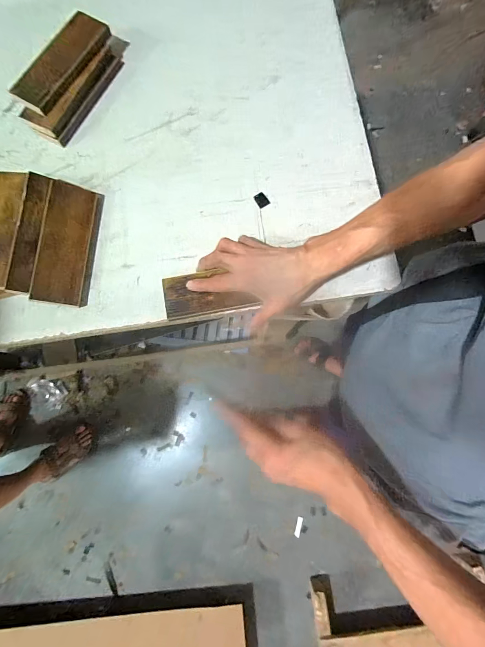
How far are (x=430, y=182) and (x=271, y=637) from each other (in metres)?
1.455

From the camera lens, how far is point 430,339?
321mm

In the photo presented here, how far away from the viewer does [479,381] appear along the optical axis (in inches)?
10.41

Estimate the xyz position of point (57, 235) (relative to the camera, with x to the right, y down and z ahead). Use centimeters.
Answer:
(-26.3, -12.6, 44.0)

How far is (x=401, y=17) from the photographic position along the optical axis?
5.462 ft

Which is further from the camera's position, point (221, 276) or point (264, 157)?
point (264, 157)

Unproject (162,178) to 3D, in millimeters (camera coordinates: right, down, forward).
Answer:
(-125, -227, 483)

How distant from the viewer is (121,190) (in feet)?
1.591

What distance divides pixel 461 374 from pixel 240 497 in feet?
3.654

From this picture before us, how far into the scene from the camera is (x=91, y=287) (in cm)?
45.7

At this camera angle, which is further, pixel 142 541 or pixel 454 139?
pixel 454 139

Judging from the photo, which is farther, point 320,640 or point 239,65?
point 320,640

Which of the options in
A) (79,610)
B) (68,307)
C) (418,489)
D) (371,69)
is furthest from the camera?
(371,69)

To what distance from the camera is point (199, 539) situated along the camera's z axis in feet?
3.803

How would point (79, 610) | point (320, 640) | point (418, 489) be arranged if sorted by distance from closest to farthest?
point (418, 489), point (320, 640), point (79, 610)

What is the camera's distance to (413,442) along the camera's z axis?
33.8 centimetres

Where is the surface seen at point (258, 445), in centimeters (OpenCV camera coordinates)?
(1.8, 13.6, 34.5)

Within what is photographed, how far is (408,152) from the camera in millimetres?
1540

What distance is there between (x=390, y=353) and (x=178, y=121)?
0.483m

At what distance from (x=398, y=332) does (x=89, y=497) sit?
4.349 feet

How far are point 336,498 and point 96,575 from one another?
1.292m

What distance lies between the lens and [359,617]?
3.501 feet

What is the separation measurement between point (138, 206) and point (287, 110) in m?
0.289
